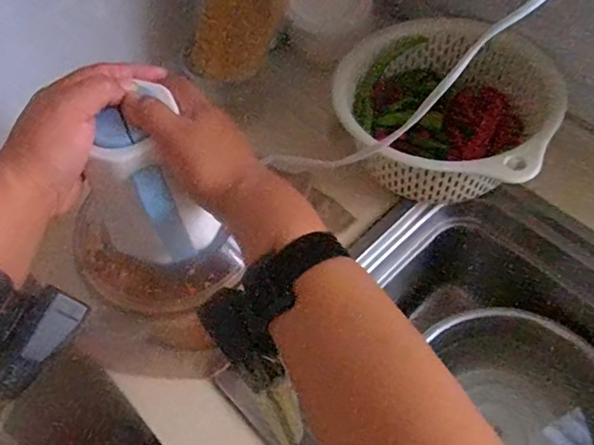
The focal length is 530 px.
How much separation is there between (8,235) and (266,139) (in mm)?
388

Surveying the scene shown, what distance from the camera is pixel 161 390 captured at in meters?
0.54

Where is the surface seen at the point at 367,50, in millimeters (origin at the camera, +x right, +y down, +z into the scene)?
(85, -209, 641)

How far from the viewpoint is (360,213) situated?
2.093 feet

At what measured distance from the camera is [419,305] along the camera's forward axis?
30.56 inches

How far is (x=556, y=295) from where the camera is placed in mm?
721

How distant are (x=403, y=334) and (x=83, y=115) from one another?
247mm

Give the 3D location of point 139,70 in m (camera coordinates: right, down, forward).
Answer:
(-0.121, -0.117, 0.405)

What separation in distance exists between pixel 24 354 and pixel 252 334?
0.14 meters

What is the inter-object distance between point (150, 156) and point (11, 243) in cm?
10.2

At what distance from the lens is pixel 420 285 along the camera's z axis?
772 millimetres

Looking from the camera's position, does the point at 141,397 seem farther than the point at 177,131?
Yes

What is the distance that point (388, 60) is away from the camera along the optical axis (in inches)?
26.02

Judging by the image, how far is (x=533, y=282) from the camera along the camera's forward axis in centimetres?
73.5

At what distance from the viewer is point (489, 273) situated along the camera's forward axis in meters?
0.75

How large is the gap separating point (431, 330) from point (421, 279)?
0.10 m

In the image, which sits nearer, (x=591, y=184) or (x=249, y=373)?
(x=249, y=373)

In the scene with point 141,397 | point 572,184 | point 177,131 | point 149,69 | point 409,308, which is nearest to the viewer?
point 177,131

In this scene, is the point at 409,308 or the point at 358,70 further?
the point at 409,308

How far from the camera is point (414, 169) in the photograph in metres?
0.57

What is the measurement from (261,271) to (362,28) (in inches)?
16.64

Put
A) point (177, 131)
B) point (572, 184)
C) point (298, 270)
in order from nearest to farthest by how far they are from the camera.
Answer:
1. point (298, 270)
2. point (177, 131)
3. point (572, 184)

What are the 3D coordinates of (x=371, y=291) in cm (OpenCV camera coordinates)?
(4.1, 3.9, 29.5)
